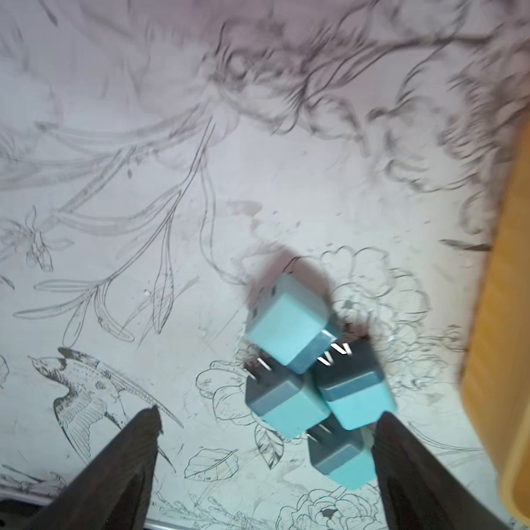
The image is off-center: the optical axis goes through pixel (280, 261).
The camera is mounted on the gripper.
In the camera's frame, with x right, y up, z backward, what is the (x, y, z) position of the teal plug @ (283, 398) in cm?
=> 0.8, -8.3, -19.1
